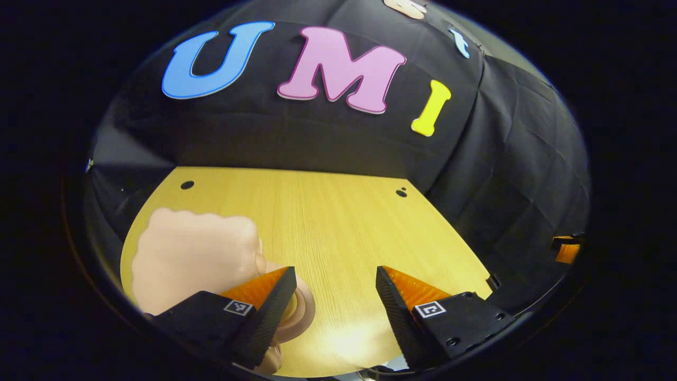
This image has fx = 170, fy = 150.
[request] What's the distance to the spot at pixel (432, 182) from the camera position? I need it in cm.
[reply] About 91 cm.
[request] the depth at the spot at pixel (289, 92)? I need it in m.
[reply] About 0.37 m.
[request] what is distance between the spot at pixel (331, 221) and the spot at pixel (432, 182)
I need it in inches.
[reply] About 28 in.
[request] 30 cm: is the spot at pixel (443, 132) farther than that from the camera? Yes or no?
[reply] Yes.
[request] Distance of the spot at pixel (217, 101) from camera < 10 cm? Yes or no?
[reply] No.
